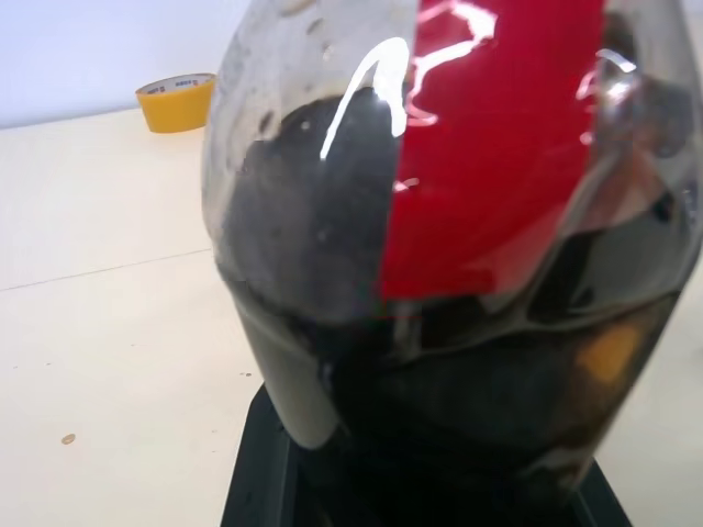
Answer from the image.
**need distance the bottle at pixel (439, 254) to the yellow tape roll at pixel (176, 101)**
0.391 m

**dist the spot at (275, 427) to the spot at (274, 441)?**
0.002 m

**For my depth test, please say which of the bottle at pixel (439, 254) and the yellow tape roll at pixel (176, 101) is the farther object.**
the yellow tape roll

**The spot at (631, 505) — depth?**
0.122 m

**Does the spot at (145, 104) sit beyond the 0.82 m mark from the camera? (yes/no)**
no

